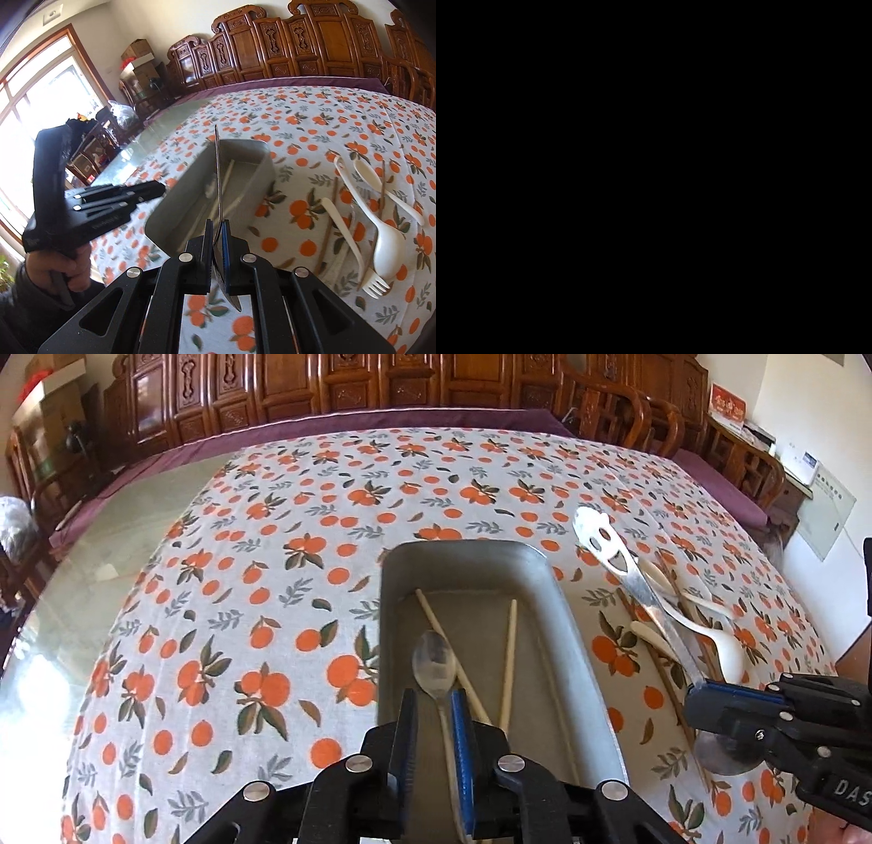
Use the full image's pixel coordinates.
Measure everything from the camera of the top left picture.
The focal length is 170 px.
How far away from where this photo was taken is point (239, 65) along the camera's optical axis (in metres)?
1.140

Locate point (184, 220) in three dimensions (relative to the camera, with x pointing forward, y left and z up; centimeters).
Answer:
(27.5, 5.5, -6.2)

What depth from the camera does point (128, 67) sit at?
4.593ft

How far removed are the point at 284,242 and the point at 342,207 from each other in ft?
0.304

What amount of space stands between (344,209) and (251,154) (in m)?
0.178

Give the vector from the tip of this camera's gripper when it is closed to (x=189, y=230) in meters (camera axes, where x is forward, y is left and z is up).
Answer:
(0.128, 0.045, -0.038)

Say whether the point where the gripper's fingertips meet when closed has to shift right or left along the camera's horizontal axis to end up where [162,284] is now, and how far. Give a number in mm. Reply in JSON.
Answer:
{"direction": "left", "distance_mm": 24}

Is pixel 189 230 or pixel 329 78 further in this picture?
pixel 329 78

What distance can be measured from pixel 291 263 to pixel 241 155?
203mm

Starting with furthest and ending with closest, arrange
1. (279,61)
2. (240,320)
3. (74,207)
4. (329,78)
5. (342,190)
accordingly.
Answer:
(279,61)
(329,78)
(342,190)
(240,320)
(74,207)

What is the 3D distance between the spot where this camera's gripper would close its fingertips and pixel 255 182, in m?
0.100

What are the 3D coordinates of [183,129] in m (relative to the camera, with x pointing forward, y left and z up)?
(0.580, 0.122, 0.200)

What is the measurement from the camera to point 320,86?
438 millimetres

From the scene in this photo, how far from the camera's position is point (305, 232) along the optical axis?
7.15 inches

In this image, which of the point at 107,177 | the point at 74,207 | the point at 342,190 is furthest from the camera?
the point at 107,177

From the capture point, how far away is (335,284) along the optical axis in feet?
0.402

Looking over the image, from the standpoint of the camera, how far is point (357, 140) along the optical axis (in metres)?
0.231

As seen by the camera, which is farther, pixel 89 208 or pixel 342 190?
pixel 342 190

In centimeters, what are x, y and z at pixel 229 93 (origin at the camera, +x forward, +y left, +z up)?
(68.8, -5.6, 41.1)

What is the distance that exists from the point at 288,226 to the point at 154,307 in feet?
0.626

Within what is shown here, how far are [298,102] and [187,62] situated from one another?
5.124 feet

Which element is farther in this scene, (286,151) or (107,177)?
(107,177)

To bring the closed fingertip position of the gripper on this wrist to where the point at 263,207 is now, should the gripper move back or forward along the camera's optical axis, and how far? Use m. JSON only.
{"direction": "forward", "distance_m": 0.104}

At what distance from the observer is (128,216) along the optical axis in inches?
5.05

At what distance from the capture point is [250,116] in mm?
439

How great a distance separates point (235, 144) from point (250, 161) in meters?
0.043

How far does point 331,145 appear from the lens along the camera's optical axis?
0.253m
